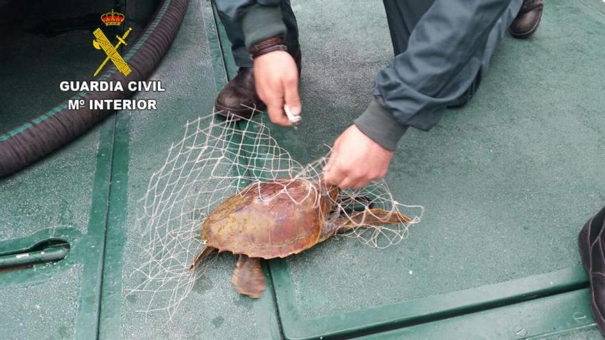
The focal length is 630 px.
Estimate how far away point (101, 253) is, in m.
1.25
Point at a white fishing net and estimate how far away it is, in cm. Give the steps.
Pixel: (223, 178)
Endpoints: (137, 219), (421, 207)
Size in pixels = sqrt((421 - 137)^2 + (219 - 207)^2) = 284 px
Real size: about 60.9 cm
Depth = focal length * real size / size in pixels = 630 * 60.9 / 284 = 135.1 cm
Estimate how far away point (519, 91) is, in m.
1.60
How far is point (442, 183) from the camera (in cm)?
137.7
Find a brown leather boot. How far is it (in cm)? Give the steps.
Pixel: (243, 95)
Endpoints: (216, 112), (300, 51)
Size in pixels = sqrt((300 - 216)^2 + (112 - 51)^2) = 104 px
Real size: about 24.4 cm
Depth = focal length * real size / size in pixels = 630 * 24.4 / 104 = 147.8 cm
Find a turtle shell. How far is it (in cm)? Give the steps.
Pixel: (269, 220)
Endpoints: (201, 235), (328, 206)
Size in pixels = sqrt((328 - 201)^2 + (235 - 206)^2) = 130 px
Real size: about 25.3 cm
Depth = focal length * real size / size in pixels = 630 * 25.3 / 130 = 122.6 cm
